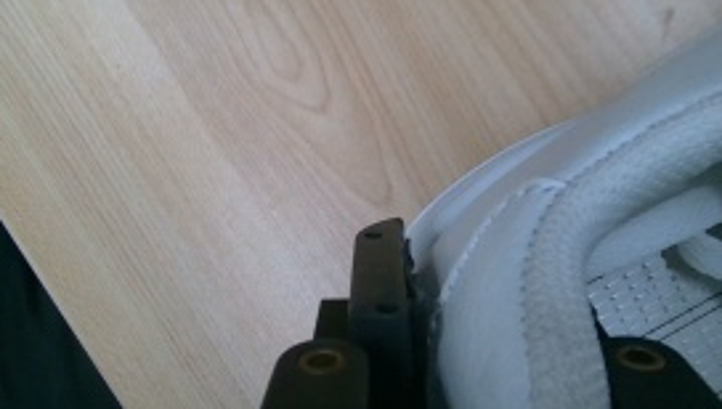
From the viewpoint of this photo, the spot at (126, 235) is 0.201 m away.
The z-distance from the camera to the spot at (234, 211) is 0.194 m.
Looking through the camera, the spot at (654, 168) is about 0.078 m away.
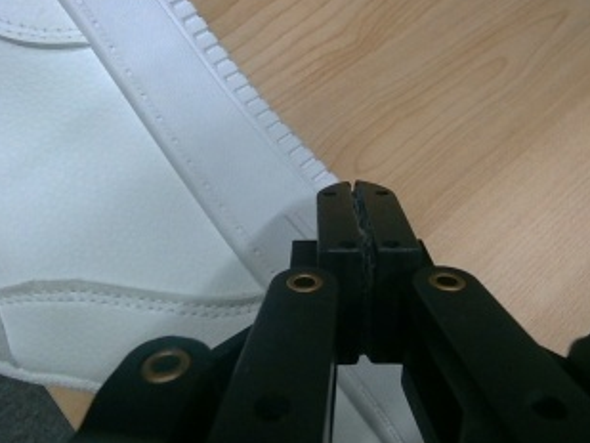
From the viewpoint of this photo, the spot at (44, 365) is 0.186 m away.
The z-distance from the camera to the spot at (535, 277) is 0.191 m.
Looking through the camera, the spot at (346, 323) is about 0.087 m away.
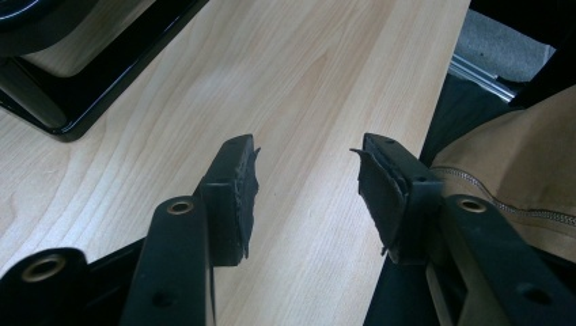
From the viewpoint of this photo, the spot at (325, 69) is 0.283 m away.
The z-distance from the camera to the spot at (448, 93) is 0.406 m.
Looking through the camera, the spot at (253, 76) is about 0.266 m away.
